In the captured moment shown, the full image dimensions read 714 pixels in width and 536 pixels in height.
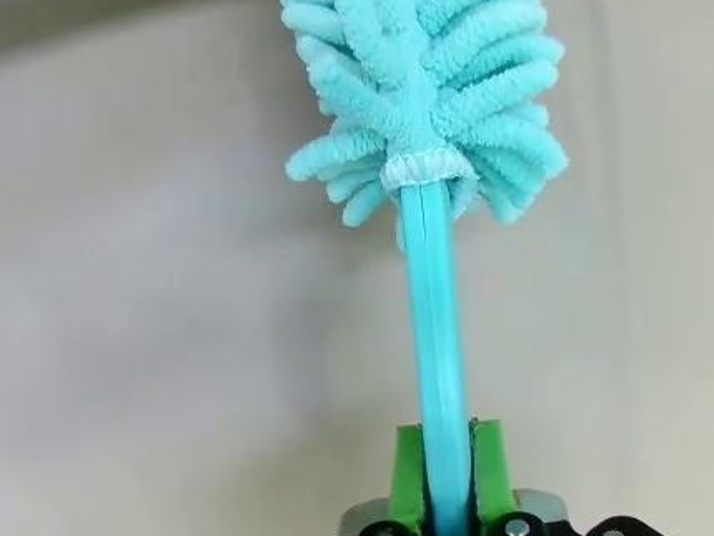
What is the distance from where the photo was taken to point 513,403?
0.818 ft

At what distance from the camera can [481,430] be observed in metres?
0.132

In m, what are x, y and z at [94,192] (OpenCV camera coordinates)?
(-0.109, -0.031, 0.233)

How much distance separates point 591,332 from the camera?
25.6 centimetres

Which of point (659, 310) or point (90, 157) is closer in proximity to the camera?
point (90, 157)

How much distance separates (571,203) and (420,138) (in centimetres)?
16.6

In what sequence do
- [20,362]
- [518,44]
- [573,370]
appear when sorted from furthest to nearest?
1. [573,370]
2. [20,362]
3. [518,44]

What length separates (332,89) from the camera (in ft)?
0.376

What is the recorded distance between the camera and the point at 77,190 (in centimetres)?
23.2

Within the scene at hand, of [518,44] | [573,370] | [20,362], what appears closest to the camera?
[518,44]

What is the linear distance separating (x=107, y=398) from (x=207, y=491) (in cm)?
5.5

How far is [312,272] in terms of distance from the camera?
9.54 inches

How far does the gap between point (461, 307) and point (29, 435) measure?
0.192 metres

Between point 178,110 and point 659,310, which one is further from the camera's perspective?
point 659,310

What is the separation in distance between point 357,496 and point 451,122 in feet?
0.577

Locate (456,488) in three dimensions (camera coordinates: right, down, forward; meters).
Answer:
(0.020, 0.046, 0.118)

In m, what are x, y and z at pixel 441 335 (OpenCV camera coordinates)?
(0.017, 0.013, 0.120)

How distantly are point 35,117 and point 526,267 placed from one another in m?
0.224

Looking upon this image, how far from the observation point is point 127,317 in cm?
23.2

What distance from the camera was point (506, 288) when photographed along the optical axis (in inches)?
9.93

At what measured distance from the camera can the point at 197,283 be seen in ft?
0.774

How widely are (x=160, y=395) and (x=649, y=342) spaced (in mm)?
219

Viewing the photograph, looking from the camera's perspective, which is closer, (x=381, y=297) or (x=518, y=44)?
(x=518, y=44)
